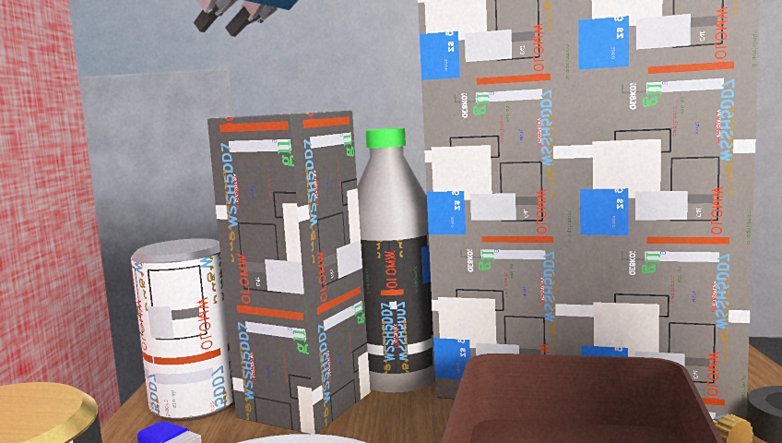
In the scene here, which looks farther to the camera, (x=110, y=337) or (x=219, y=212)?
(x=110, y=337)

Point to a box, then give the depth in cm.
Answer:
(291, 266), 44.2 cm

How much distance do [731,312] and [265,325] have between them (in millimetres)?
302

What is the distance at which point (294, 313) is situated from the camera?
0.45 m

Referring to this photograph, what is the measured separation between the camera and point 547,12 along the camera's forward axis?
0.43 metres

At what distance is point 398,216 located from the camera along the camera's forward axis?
49.8cm

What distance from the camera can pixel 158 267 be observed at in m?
0.47

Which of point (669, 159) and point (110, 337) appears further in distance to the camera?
point (110, 337)

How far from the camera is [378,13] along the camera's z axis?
3.02 m

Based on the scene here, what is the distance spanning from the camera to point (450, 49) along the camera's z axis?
1.502ft

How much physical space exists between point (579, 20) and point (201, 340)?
332 mm

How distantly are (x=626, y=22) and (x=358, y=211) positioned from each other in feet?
0.72

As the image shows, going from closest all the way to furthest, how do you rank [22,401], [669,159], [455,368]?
[22,401]
[669,159]
[455,368]

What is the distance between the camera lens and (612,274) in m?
0.45

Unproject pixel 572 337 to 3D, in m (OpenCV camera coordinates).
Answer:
(0.124, 0.079, 0.467)

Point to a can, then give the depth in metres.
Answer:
(183,329), 0.475 metres

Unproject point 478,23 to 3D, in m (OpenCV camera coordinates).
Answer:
(0.057, -0.130, 0.450)

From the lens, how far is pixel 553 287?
0.47 m

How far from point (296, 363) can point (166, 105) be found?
1.27 metres
